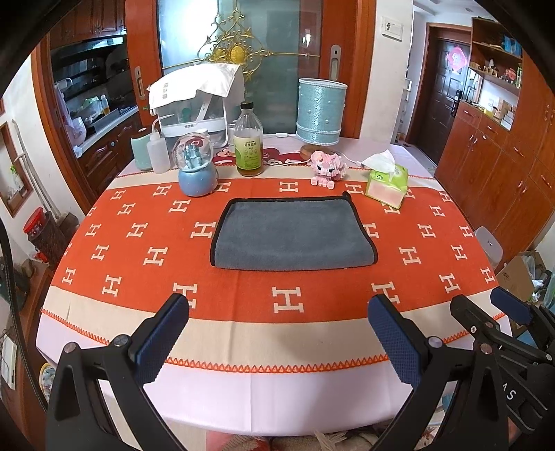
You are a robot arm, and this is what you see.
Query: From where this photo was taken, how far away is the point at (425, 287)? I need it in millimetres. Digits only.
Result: 327
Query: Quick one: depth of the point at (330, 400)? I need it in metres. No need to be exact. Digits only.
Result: 0.21
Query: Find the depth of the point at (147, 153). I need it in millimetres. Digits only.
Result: 553
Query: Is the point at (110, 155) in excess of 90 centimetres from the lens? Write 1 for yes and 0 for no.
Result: 1
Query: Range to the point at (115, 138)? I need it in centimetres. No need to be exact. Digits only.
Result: 127
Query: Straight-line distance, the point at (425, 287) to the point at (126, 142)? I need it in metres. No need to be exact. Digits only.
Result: 2.13
